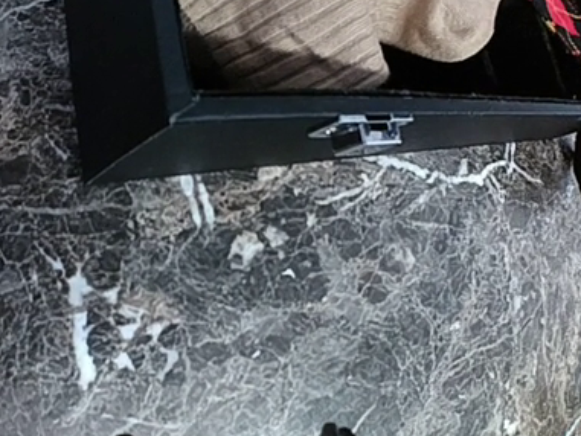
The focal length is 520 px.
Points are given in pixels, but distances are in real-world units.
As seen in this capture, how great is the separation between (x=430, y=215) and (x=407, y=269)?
34mm

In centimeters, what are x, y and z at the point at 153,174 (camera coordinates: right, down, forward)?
(-4.6, -1.4, 17.1)

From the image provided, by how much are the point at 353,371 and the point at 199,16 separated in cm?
15.9

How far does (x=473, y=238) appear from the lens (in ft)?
0.95

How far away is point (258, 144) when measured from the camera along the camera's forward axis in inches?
6.01

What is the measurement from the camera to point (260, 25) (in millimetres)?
167

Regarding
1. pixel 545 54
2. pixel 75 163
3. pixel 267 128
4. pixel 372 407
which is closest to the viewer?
pixel 267 128

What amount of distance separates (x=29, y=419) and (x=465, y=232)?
0.778ft

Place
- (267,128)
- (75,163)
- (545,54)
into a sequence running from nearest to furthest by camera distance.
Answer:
(267,128) → (75,163) → (545,54)

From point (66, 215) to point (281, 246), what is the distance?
8.6 centimetres

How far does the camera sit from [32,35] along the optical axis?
16.0 cm

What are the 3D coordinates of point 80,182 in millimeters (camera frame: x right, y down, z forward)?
(-70, -12, 166)

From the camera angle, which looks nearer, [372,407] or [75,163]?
[75,163]

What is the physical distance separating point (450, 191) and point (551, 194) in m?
0.13

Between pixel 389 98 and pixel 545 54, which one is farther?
pixel 545 54

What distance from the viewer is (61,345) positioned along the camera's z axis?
155mm

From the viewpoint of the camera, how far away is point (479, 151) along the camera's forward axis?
12.09 inches

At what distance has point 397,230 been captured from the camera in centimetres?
25.3

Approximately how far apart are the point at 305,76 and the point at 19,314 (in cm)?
12.2

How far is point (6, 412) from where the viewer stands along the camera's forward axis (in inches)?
5.56

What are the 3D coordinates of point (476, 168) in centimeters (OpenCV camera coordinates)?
(11.2, -2.8, 30.2)

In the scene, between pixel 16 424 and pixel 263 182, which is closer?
pixel 16 424

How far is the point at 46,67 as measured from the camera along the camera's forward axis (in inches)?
6.39
